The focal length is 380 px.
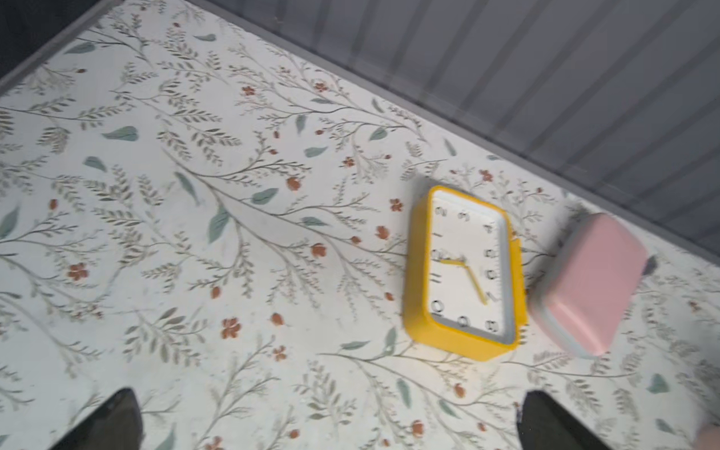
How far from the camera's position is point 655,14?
0.39 m

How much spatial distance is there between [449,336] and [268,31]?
44.0 cm

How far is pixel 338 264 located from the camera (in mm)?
377

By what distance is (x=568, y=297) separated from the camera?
1.306ft

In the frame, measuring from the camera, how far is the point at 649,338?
1.547 ft

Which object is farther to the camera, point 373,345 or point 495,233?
point 495,233

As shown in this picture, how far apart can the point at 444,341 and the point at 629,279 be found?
0.756 feet

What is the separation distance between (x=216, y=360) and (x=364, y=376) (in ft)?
0.40

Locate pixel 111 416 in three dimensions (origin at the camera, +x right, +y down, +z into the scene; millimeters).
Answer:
(-55, 39, 84)

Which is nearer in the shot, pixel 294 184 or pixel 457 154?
pixel 294 184

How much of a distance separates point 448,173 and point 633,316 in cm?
25.9

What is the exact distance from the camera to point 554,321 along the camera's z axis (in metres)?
0.40

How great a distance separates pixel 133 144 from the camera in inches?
14.08

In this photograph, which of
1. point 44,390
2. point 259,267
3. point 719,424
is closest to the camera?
point 44,390

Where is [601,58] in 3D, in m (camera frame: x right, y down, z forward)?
(0.269, -0.176, 0.438)

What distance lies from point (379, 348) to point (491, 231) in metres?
0.17

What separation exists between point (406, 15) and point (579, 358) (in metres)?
0.40

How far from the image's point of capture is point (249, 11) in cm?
50.4

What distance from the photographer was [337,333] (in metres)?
0.35

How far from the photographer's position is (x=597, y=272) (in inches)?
16.81

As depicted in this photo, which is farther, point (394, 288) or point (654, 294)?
point (654, 294)

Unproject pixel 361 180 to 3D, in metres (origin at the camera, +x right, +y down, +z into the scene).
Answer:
(0.001, -0.048, 0.432)

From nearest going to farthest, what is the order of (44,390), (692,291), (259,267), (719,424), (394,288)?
(44,390), (259,267), (394,288), (719,424), (692,291)
